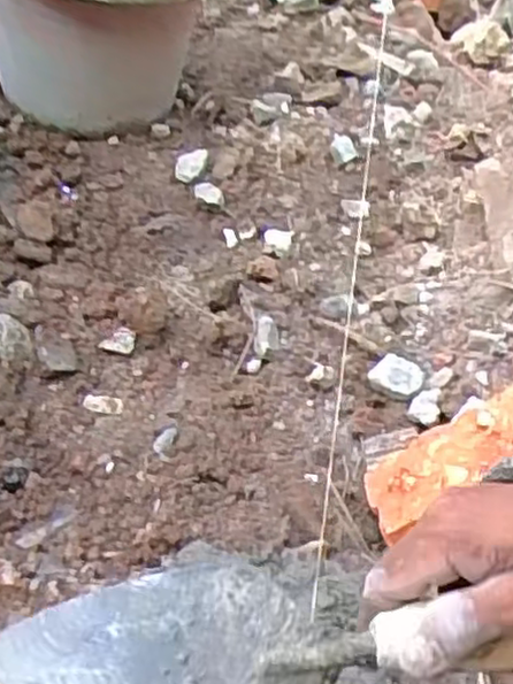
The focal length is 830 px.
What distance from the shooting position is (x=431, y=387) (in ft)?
2.182

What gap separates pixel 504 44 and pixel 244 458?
74.5 centimetres

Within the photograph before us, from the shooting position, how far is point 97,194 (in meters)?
0.881

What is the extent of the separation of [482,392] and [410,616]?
35.1 cm

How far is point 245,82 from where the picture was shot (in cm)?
109.2

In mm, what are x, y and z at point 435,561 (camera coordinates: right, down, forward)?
(72, 89, 324)

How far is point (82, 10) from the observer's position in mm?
809

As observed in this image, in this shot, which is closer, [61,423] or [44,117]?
[61,423]

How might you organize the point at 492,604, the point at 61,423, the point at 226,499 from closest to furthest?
the point at 492,604, the point at 226,499, the point at 61,423

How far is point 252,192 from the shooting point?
0.883 m

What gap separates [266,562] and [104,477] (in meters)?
0.156

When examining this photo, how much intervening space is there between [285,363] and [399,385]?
0.104 m

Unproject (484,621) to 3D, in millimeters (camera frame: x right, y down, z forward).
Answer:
(88, 108, 302)

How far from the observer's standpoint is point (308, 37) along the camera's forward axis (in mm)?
1173

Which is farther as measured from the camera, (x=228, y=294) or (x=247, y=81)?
(x=247, y=81)

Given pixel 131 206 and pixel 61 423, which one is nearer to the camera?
pixel 61 423

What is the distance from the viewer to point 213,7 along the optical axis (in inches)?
48.18

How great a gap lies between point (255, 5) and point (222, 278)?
607mm

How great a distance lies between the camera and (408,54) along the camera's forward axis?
1.078 metres

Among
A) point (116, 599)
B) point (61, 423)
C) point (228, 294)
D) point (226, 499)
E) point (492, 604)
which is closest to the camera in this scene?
point (492, 604)

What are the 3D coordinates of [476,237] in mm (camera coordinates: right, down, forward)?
(212, -100, 790)

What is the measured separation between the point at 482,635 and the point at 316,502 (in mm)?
309

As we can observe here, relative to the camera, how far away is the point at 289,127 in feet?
3.088
